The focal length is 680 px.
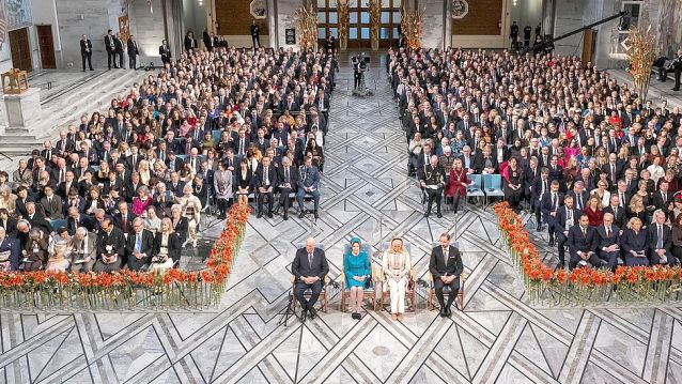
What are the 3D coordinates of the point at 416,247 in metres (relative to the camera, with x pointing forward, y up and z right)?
(11.11, -0.90, 1.24)

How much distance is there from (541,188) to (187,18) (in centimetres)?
2465

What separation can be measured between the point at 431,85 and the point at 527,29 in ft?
47.2

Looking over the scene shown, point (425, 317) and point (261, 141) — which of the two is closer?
point (425, 317)

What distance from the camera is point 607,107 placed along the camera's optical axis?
15.7 meters

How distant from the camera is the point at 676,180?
457 inches

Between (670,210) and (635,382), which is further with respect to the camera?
(670,210)

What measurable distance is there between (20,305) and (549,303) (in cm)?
708

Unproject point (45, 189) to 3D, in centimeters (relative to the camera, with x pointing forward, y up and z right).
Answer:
(1129, 5, -472)

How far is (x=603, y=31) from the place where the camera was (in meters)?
26.4

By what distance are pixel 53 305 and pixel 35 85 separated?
600 inches

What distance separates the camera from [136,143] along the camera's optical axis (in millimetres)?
13892

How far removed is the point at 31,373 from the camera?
26.4ft

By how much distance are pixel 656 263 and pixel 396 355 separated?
4170 mm

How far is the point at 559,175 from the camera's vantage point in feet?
39.7

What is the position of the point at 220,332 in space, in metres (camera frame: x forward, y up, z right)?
(8.81, -1.76, -1.50)

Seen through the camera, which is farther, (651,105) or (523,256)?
(651,105)

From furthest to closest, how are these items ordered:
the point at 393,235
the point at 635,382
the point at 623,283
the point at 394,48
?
the point at 394,48 → the point at 393,235 → the point at 623,283 → the point at 635,382

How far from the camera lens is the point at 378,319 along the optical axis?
8993 millimetres

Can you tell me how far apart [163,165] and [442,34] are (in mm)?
19936

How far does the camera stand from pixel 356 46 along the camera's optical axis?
32874mm

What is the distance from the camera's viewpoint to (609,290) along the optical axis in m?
9.04

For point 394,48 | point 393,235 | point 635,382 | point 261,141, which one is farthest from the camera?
point 394,48
